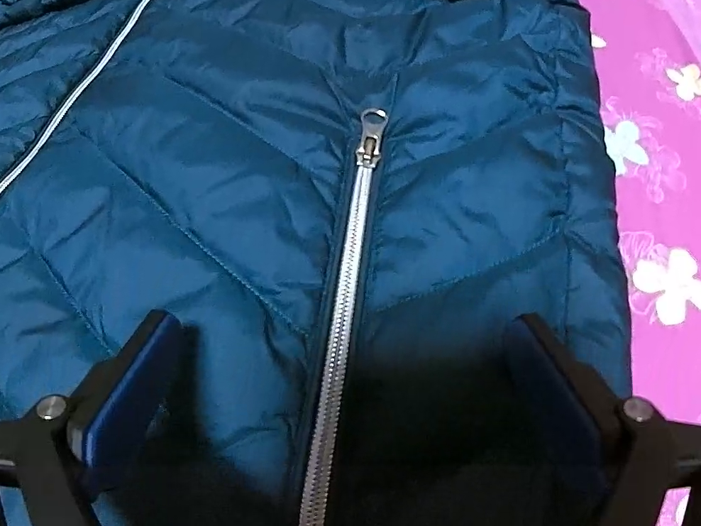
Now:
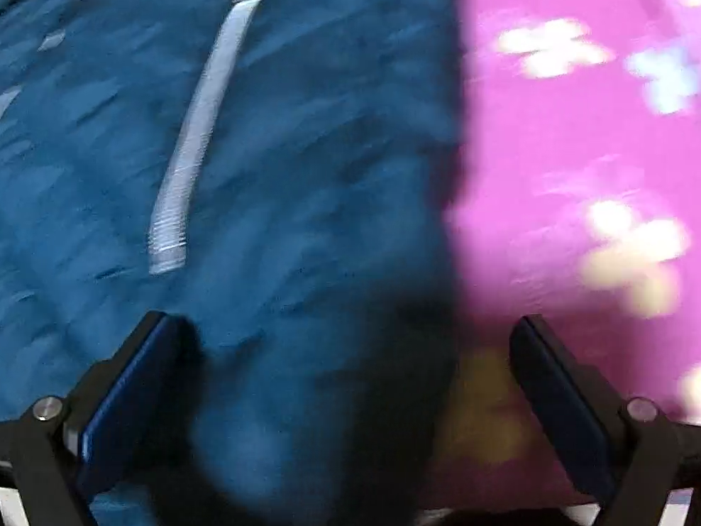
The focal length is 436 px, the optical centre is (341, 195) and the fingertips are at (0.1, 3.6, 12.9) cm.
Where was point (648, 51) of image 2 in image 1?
out of view
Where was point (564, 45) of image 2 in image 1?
[685, 284]
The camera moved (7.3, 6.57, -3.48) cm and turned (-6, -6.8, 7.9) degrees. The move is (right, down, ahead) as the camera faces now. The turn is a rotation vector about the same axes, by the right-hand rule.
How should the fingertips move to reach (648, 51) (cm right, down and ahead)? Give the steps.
Same point in image 1: out of view, so can't triangulate
Estimated depth ≈ 14.8 cm
Right of the camera ≈ 13.5 cm
Down from the camera ≈ -6.3 cm
From the fingertips = (right, down, depth) - fingertips = (13.5, -6.3, 14.8) - (0.1, 3.6, 12.9) = (13.4, -9.9, 1.9) cm
Would closing now pinch that exact spot? no
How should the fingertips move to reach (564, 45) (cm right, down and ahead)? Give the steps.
Same point in image 1: (685, 284)
Lens distortion: too large to triangulate
Estimated depth ≈ 15.9 cm
Right of the camera ≈ 9.5 cm
Down from the camera ≈ -6.3 cm
From the fingertips = (right, down, depth) - fingertips = (9.5, -6.3, 15.9) - (0.1, 3.6, 12.9) = (9.4, -9.9, 3.0) cm
Would closing now pinch that exact spot? no
